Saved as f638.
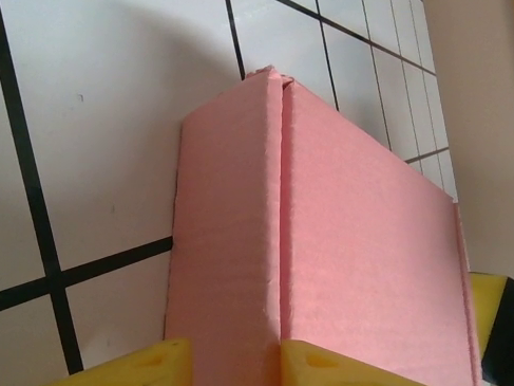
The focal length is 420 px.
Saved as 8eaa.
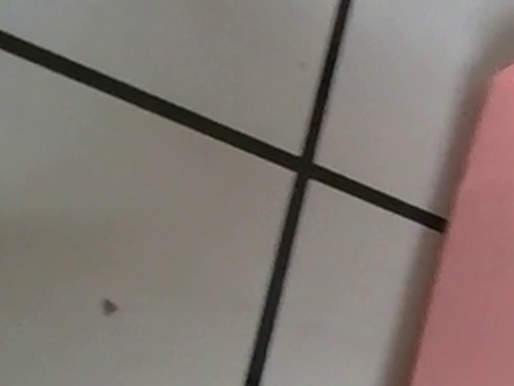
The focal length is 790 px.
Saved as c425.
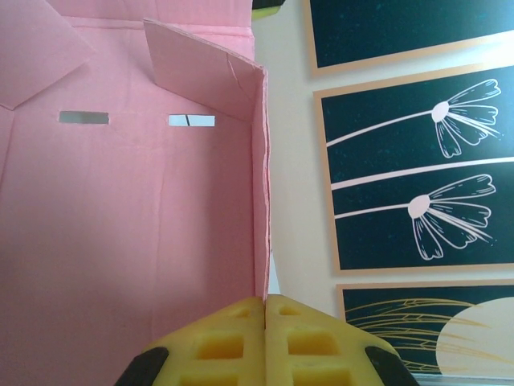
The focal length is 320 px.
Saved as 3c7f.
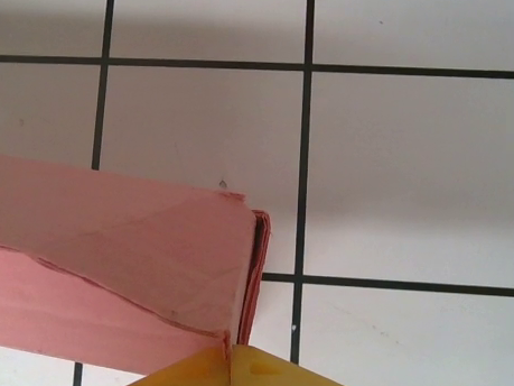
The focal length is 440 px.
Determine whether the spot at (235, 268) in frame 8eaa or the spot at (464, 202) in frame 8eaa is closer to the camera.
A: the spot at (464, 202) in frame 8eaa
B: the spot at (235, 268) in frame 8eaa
B
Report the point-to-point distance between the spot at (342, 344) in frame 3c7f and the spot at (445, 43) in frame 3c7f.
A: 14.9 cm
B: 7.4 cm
A
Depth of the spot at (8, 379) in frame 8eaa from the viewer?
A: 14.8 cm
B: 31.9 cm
A
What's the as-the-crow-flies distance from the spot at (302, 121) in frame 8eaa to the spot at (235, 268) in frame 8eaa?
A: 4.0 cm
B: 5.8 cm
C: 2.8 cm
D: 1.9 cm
A
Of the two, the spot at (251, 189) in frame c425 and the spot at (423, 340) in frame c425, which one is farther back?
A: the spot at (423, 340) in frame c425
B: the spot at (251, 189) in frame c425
A
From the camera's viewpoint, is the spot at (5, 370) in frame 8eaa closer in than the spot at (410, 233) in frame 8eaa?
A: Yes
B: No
A
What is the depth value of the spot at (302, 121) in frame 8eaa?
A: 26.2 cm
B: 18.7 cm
B
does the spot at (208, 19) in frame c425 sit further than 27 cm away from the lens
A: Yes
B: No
B
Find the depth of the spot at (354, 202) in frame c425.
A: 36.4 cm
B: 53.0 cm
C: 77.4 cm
B
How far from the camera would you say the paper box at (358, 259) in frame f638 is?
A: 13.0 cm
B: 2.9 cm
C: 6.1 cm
A
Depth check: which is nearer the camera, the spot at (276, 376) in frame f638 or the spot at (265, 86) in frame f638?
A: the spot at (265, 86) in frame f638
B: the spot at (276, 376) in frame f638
B
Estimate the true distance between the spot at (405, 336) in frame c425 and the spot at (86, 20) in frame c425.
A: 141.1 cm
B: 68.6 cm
B
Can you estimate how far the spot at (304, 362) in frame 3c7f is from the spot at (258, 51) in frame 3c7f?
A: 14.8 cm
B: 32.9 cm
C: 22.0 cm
A
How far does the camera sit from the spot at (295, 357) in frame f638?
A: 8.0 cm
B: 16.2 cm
A
